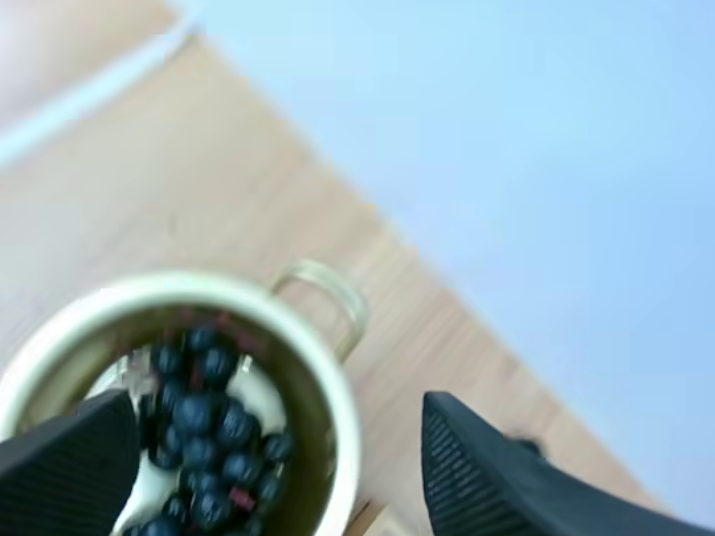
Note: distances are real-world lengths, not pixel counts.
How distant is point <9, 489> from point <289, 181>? 0.311 m
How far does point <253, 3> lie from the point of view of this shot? 0.367 m
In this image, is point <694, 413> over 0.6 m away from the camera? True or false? false
